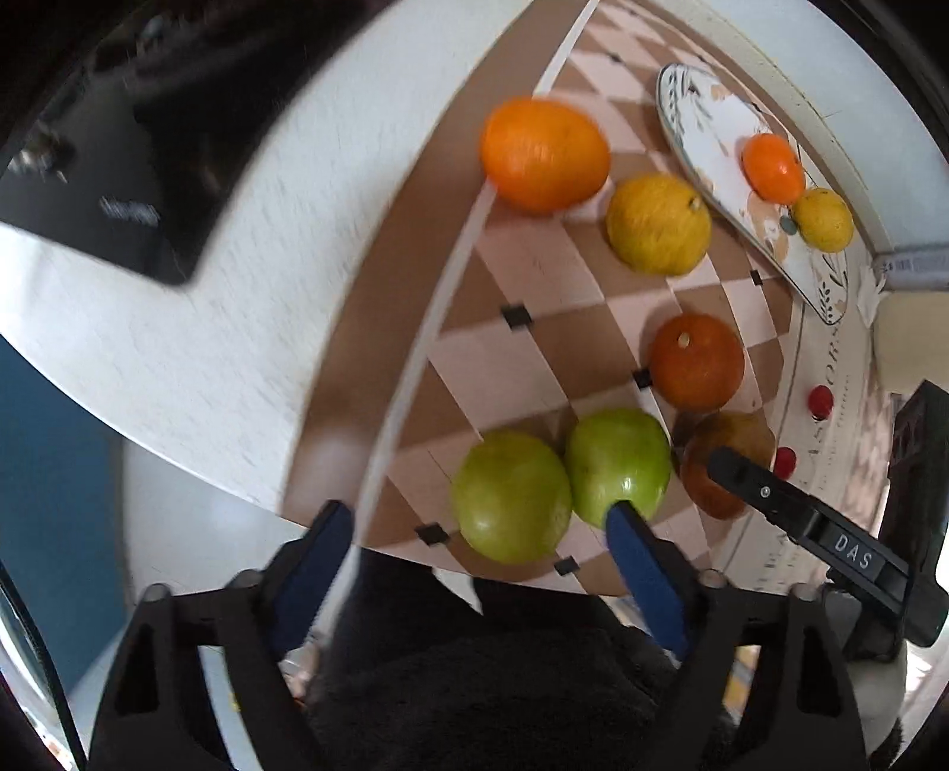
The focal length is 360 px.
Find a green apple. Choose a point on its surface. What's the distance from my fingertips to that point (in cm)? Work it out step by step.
Where the fingertips would meet: at (476, 497), depth ~ 13.1 cm
Green apple: at (512, 486), depth ~ 14.1 cm
Ahead = object depth - fingertip depth = 14.1 - 13.1 = 1.0 cm
Right of the fingertips ~ 1.4 cm
Down from the fingertips ~ -0.2 cm
Straight-line distance = sqrt(ahead**2 + right**2 + down**2) = sqrt(1.0**2 + 1.4**2 + (-0.2)**2) = 1.7 cm
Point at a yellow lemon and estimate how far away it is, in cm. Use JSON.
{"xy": [657, 217], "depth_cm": 14.0}
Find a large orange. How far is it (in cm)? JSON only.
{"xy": [545, 156], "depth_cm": 13.0}
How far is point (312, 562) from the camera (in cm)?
7.9
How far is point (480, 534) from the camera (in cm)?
14.1
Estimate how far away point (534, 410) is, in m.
0.190
